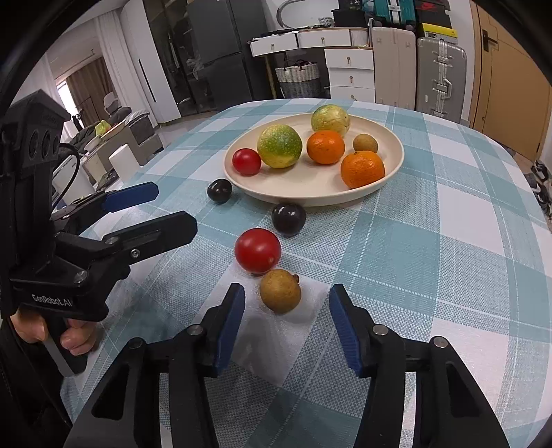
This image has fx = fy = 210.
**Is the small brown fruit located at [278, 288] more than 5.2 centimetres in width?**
No.

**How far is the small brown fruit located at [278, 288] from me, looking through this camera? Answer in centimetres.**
About 11.5 centimetres.

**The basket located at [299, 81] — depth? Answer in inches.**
About 53.9 inches.

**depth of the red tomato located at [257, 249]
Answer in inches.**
About 5.3 inches.

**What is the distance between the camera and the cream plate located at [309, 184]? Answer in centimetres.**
About 20.1 centimetres.

